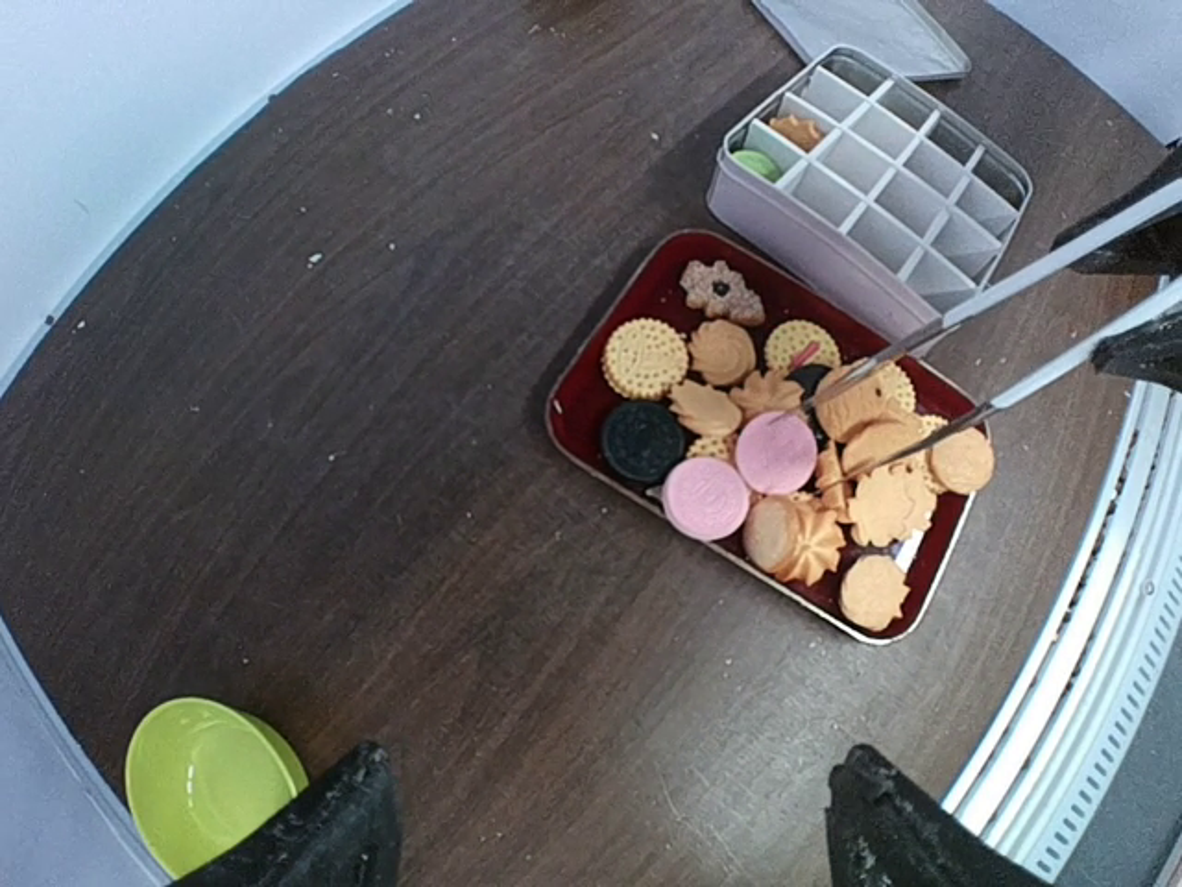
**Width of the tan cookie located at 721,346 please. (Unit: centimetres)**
3.8 centimetres

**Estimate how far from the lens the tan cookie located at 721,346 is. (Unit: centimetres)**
34.6 centimetres

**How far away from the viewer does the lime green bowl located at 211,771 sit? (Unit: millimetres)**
275 millimetres

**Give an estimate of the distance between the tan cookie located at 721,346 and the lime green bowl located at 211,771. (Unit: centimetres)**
38.4 centimetres

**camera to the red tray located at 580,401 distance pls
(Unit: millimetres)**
344 millimetres

